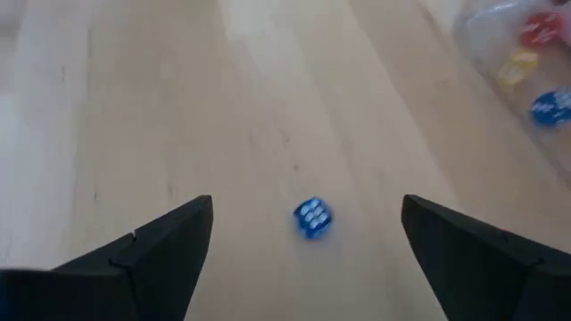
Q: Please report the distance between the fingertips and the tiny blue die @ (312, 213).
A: 1.1 inches
